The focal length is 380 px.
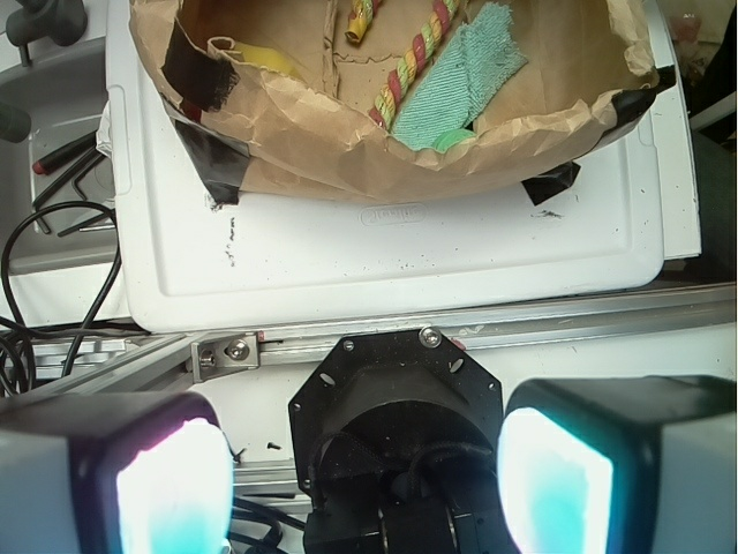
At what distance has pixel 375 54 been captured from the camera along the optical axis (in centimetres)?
26.0

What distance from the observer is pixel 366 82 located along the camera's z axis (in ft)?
0.85

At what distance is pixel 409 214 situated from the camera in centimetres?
28.3

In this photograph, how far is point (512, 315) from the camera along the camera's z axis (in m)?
0.28

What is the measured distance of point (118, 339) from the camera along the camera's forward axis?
0.979 feet

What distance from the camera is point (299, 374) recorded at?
299 millimetres

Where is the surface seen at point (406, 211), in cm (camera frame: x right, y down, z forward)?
(4.1, -5.2, 28.3)

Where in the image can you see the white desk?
(381, 260)

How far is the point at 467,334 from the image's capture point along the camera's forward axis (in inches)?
11.33

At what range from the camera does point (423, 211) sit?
0.927ft

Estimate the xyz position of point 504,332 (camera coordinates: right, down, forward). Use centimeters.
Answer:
(11.7, 3.9, 28.8)
